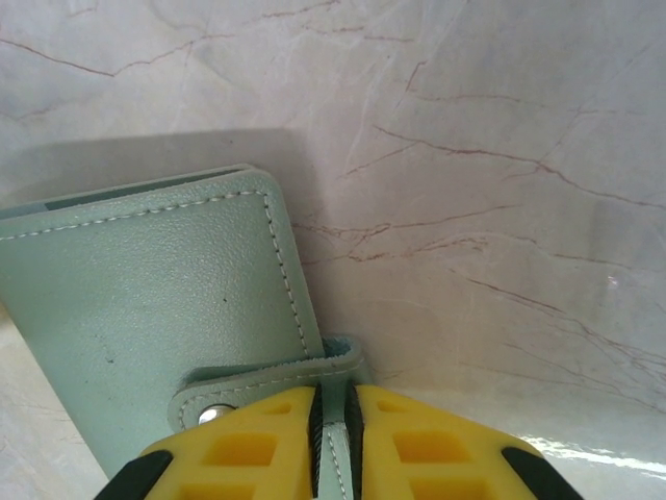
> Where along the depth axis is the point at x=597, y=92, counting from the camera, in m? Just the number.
0.060
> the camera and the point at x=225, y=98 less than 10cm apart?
yes
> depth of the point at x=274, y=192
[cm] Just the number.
7.6
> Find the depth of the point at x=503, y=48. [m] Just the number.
0.062
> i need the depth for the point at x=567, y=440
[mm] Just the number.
86
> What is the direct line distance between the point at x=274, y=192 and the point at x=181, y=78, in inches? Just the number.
1.2
